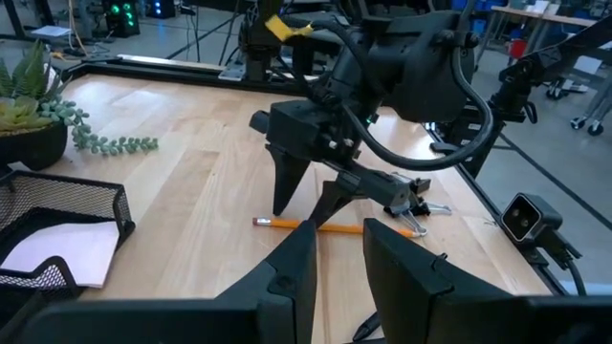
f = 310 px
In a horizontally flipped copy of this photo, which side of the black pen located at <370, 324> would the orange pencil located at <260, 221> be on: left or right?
right
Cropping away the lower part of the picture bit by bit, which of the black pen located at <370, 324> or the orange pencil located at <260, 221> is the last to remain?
the orange pencil
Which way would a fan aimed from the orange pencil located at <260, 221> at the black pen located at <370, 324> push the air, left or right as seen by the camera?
right
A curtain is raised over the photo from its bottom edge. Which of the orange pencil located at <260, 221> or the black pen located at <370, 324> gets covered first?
the black pen
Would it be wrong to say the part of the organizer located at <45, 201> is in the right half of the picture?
yes
